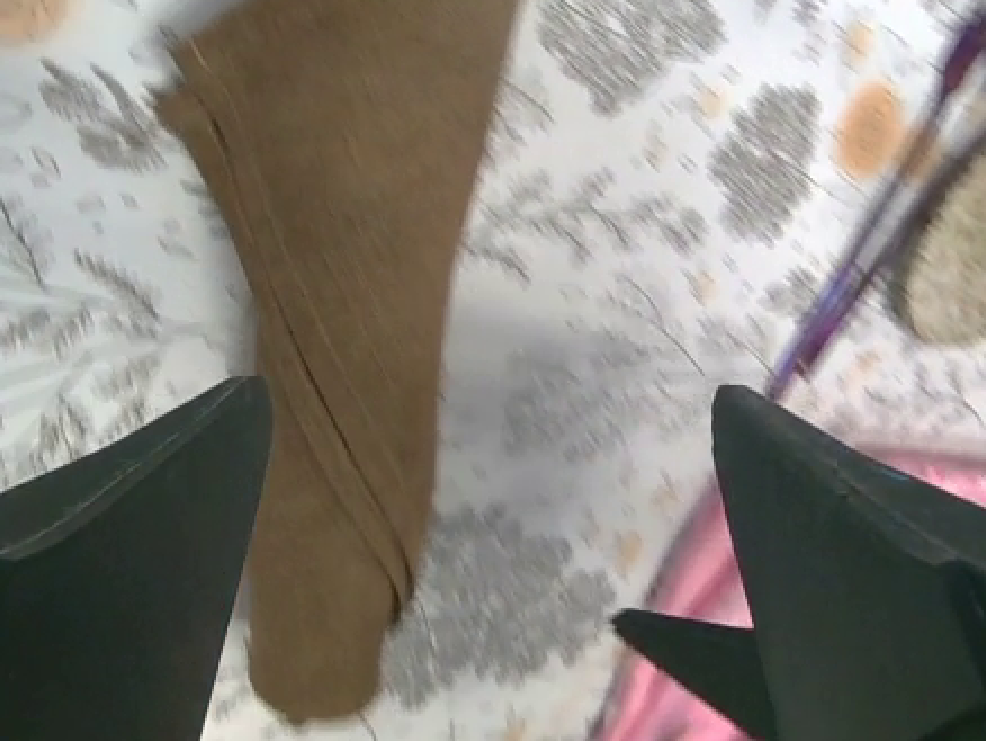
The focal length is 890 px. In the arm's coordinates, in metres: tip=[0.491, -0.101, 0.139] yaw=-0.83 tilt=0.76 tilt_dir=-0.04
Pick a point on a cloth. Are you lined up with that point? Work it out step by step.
Cloth: pixel (656, 719)
Where the gripper would land if lowered vertically: (283, 252)
Error right in the picture: about 0.166 m
Error up in the picture: about -0.267 m
Picture right, in the arm's axes = (cos(yaw), sin(yaw)) = (cos(-0.83), sin(-0.83)) = (0.675, -0.738)
Picture up, in the arm's axes = (-sin(yaw), cos(yaw)) = (0.738, 0.675)
Move = error right * picture right + error up * picture up = 0.166 * (0.675, -0.738) + (-0.267) * (0.738, 0.675) = (-0.085, -0.303) m
Target = tip + move = (0.491, -0.101) + (-0.085, -0.303) = (0.406, -0.404) m
Length of the move = sqrt((-0.085)^2 + (-0.303)^2) = 0.315 m
Lined up (within 0.02 m)? 0.315 >= 0.02, so no
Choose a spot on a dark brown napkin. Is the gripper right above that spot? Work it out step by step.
Dark brown napkin: pixel (329, 111)
Where the gripper would land if lowered vertically: (283, 252)
Error right in the picture: about 0.013 m
Error up in the picture: about 0.035 m
Picture right, in the arm's axes = (cos(yaw), sin(yaw)) = (cos(-0.83), sin(-0.83)) = (0.675, -0.738)
Picture up, in the arm's axes = (-sin(yaw), cos(yaw)) = (0.738, 0.675)
Move = error right * picture right + error up * picture up = 0.013 * (0.675, -0.738) + 0.035 * (0.738, 0.675) = (0.035, 0.014) m
Target = tip + move = (0.491, -0.101) + (0.035, 0.014) = (0.526, -0.087) m
Length of the move = sqrt(0.035^2 + 0.014^2) = 0.038 m
Lined up (within 0.02 m)? 0.038 >= 0.02, so no
